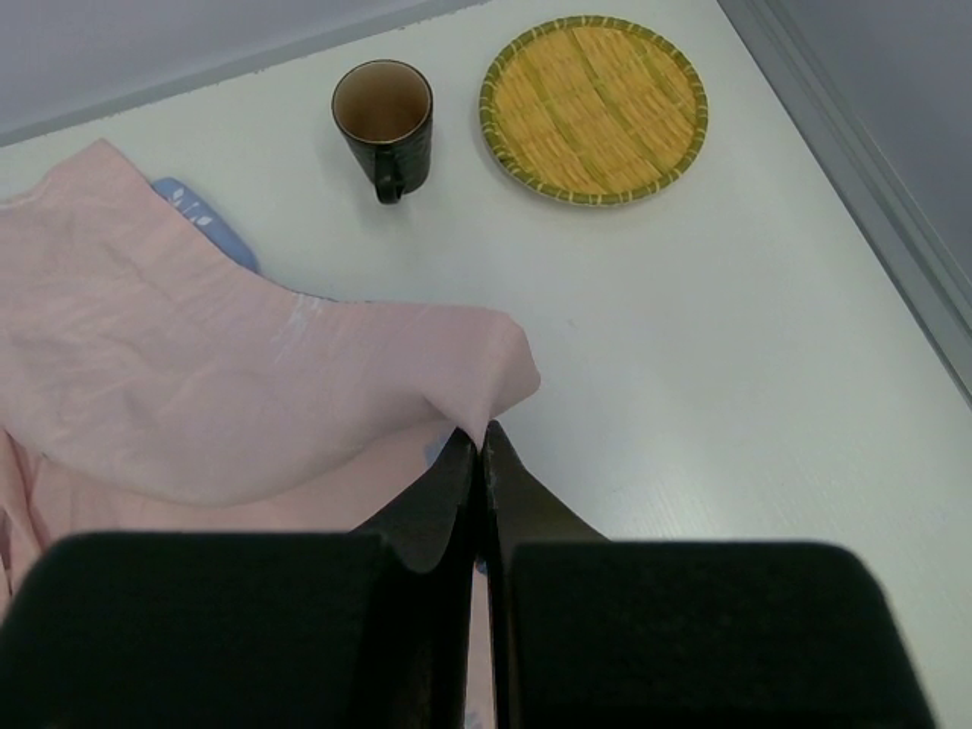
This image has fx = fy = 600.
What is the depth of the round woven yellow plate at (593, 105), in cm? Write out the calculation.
Physical size ≈ 17.7 cm
Edges: (480, 110), (706, 110)
Size in pixels = 706 − 480 = 226 px
Depth = focal length × physical size ÷ size in pixels = 600 × 17.7 ÷ 226 = 47.0 cm
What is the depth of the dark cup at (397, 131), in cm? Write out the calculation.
Physical size ≈ 8.9 cm
Edges: (361, 66), (425, 180)
Size in pixels = √((425 − 361)² + (180 − 66)²) = 131 px
Depth = focal length × physical size ÷ size in pixels = 600 × 8.9 ÷ 131 = 40.8 cm
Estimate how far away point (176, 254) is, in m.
0.45
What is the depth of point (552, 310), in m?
0.43
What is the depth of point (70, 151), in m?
0.48
